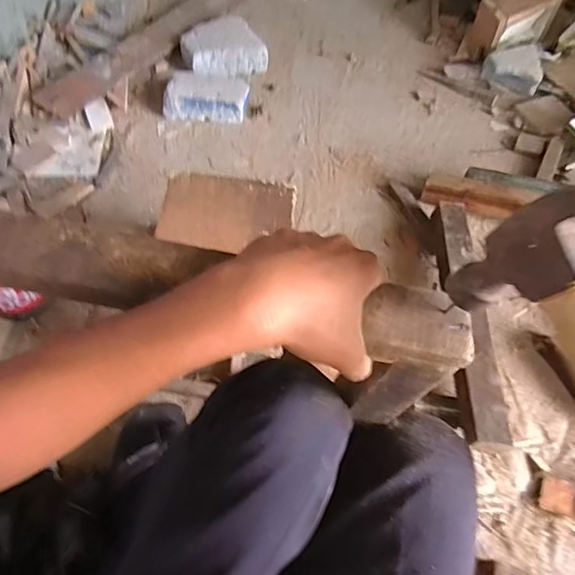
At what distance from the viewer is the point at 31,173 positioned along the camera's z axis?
1.030m

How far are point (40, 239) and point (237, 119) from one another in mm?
991

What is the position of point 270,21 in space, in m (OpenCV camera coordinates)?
(-0.073, -0.810, 1.476)

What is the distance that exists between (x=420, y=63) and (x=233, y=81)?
56.4cm

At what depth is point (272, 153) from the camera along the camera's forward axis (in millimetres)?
1178

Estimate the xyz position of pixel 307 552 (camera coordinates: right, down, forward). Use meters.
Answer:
(0.015, 0.242, 0.410)

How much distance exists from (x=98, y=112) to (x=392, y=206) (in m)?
0.774

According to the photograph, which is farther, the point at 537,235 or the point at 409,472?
the point at 409,472

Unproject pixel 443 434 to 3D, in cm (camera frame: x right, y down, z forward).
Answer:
(14.0, 14.0, 45.4)

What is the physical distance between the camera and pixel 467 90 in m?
1.389

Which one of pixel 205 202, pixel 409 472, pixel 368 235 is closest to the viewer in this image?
pixel 409 472

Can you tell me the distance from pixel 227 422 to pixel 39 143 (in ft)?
3.276

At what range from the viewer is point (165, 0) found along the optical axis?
1.511 m

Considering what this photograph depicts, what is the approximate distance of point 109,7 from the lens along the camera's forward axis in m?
1.413

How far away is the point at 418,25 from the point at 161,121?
865 mm

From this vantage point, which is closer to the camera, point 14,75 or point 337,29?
point 14,75

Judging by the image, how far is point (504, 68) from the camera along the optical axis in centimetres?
139.3

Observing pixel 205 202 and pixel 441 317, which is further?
pixel 205 202

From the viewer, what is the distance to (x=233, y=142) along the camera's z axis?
1.186 meters

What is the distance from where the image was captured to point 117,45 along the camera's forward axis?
127.3 centimetres

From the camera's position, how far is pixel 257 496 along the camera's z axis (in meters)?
0.366

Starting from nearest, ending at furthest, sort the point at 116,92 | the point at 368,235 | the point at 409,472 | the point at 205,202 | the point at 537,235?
the point at 537,235 < the point at 409,472 < the point at 205,202 < the point at 368,235 < the point at 116,92

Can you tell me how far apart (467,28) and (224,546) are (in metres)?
1.613
